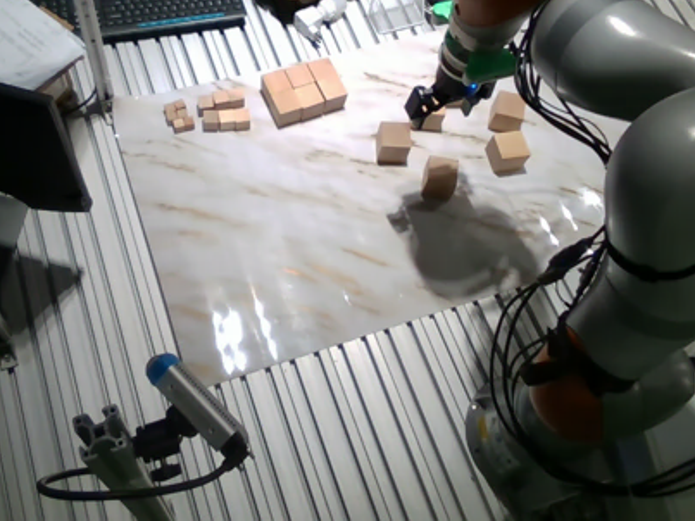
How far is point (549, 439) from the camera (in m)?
0.989
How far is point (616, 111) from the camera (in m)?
0.857
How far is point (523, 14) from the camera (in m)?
1.023
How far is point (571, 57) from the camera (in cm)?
84.7
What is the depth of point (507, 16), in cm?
102.2
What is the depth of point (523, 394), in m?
1.004
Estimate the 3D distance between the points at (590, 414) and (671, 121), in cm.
39.5
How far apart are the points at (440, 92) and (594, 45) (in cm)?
42.0
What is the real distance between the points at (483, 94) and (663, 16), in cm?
48.7
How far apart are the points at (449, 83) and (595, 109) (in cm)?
36.3
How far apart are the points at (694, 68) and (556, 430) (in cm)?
46.2
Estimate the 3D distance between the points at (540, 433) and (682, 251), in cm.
34.8
